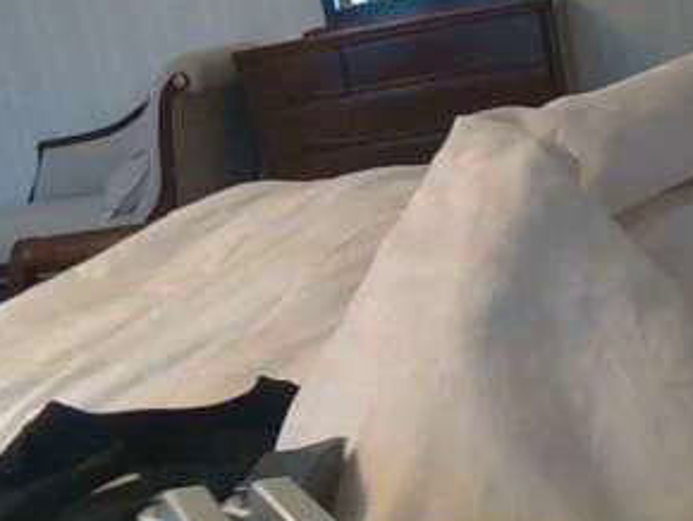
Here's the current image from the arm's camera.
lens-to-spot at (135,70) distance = 13 feet.
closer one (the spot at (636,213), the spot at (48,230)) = The spot at (636,213).
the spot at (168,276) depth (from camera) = 4 feet.
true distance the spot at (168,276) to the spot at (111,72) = 10 feet.
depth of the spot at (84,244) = 7 feet.
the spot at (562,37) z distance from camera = 11 feet.
